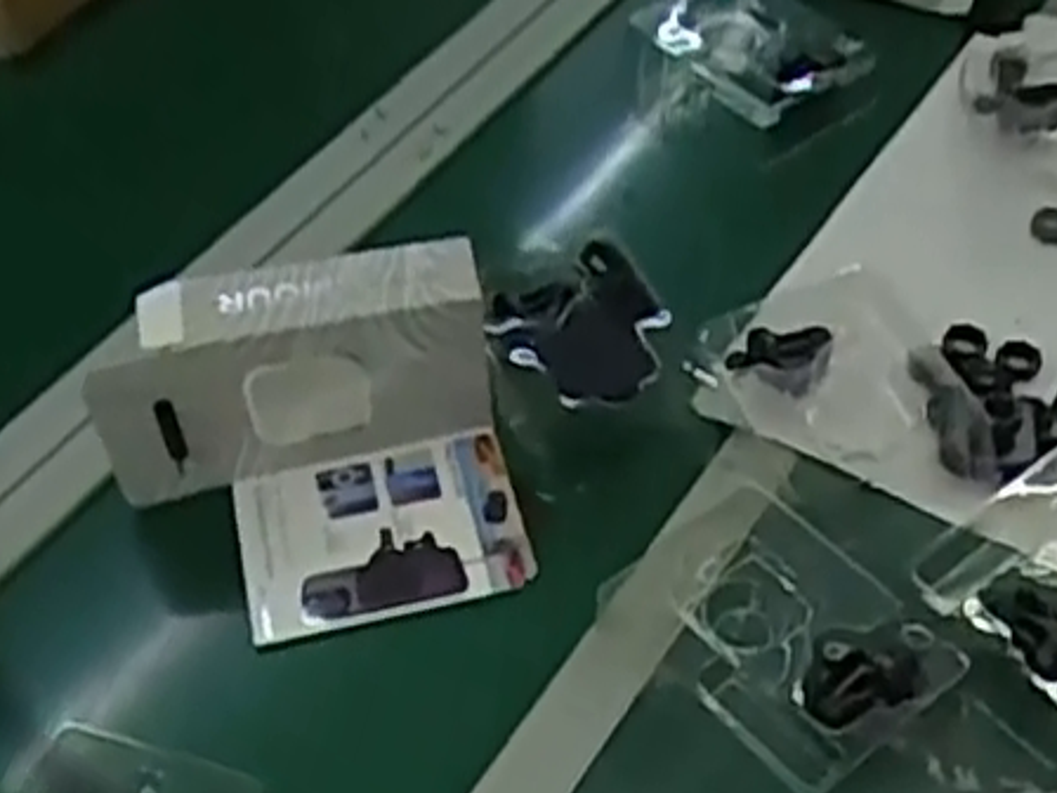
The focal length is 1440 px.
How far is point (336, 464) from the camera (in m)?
0.74
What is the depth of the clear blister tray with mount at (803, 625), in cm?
73.6
